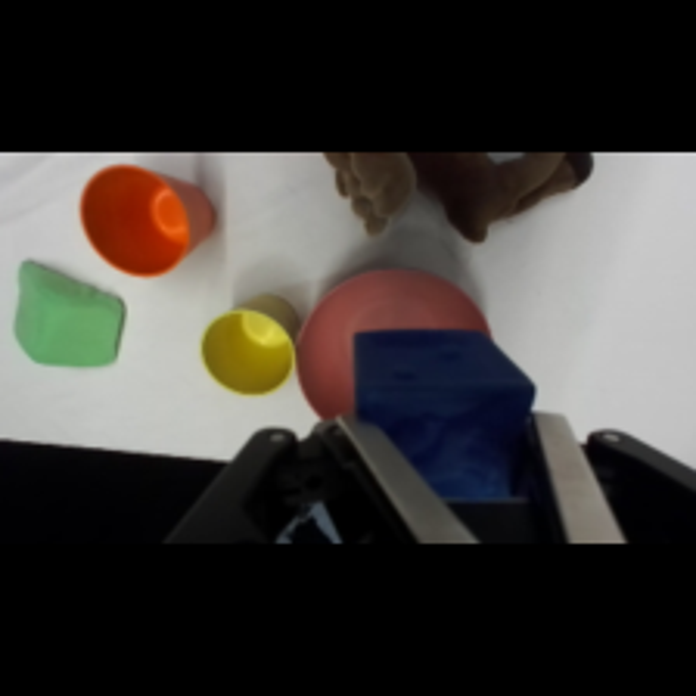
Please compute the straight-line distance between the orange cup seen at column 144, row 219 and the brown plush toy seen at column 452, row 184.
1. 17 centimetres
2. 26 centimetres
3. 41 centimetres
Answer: 2
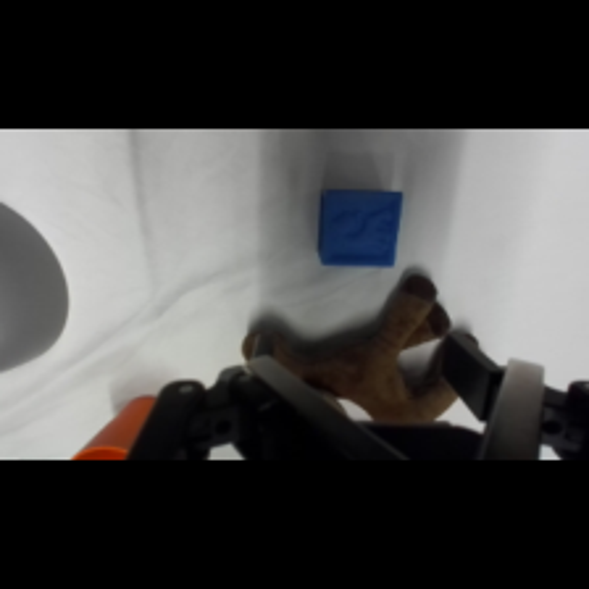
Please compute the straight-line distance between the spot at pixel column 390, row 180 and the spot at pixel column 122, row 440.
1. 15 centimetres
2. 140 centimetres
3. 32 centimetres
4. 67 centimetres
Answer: 3
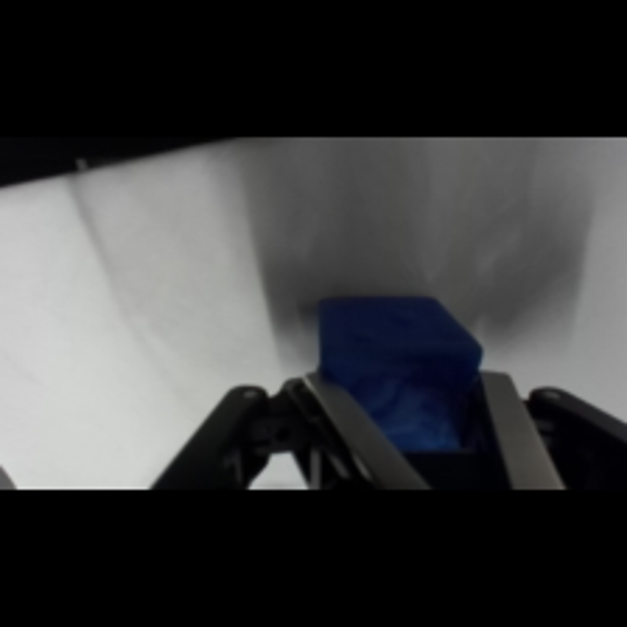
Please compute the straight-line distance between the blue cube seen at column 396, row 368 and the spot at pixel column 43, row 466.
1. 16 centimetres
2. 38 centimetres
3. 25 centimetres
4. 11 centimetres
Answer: 3
